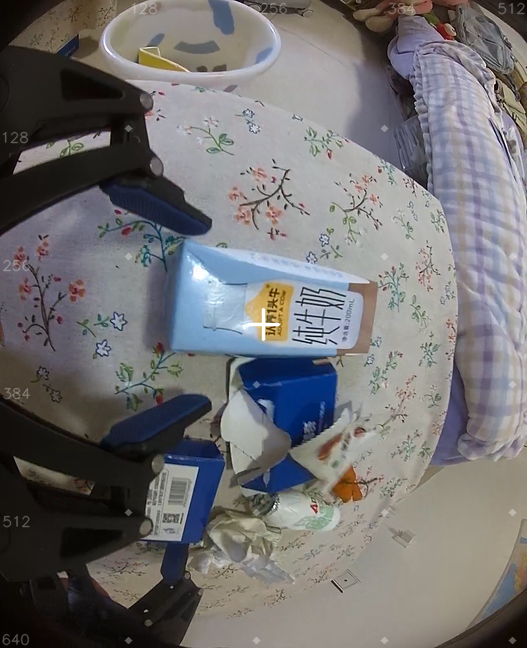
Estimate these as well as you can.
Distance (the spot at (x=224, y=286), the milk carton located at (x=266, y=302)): 0.02 metres
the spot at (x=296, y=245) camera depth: 0.16 metres
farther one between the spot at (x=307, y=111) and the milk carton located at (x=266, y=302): the spot at (x=307, y=111)
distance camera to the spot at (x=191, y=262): 0.10 metres
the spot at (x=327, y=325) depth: 0.13 metres
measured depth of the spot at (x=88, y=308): 0.10 metres
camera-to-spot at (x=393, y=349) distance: 0.22 metres
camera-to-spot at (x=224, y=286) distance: 0.10 metres
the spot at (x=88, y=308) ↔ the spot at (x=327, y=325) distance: 0.13 metres
